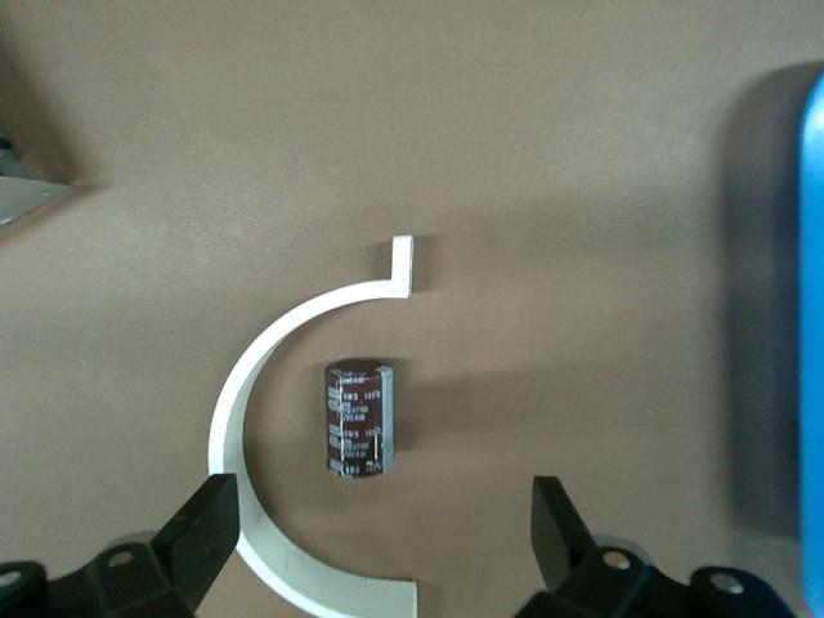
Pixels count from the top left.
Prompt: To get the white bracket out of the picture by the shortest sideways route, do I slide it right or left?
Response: Left.

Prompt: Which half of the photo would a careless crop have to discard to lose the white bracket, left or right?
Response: Left.

